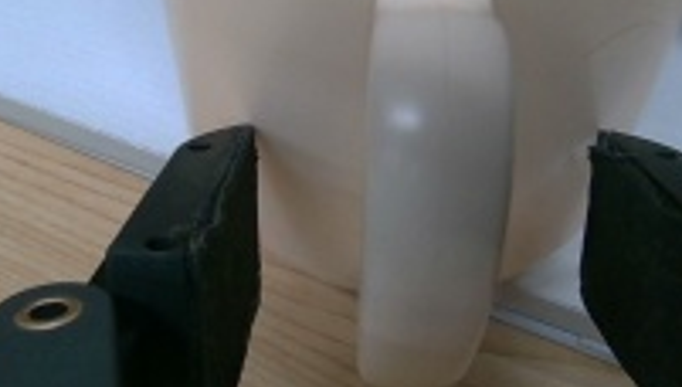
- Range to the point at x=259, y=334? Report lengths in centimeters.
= 14.9
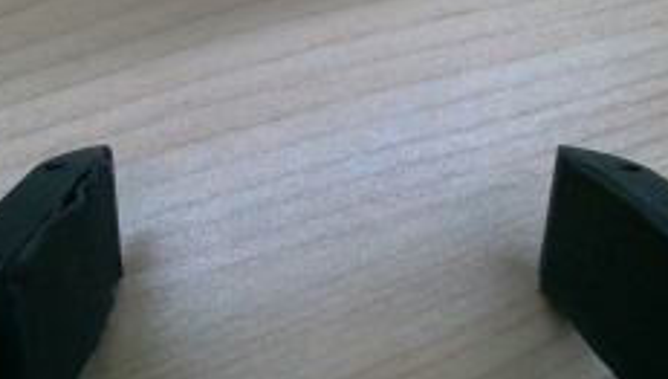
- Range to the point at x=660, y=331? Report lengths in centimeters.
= 7.3
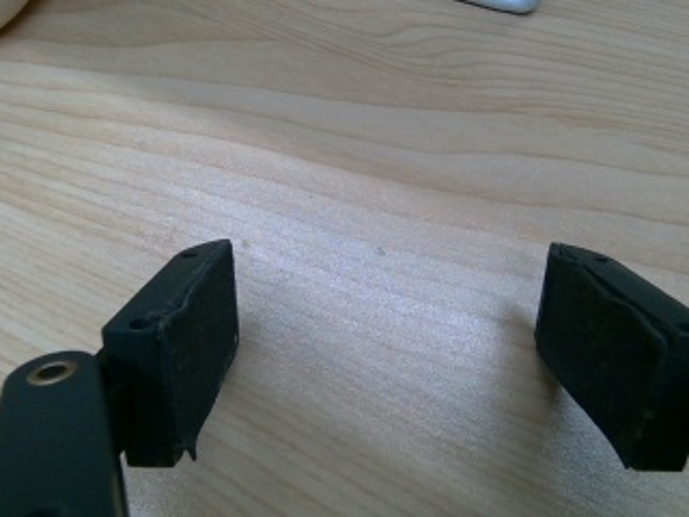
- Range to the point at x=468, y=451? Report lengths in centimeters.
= 9.4
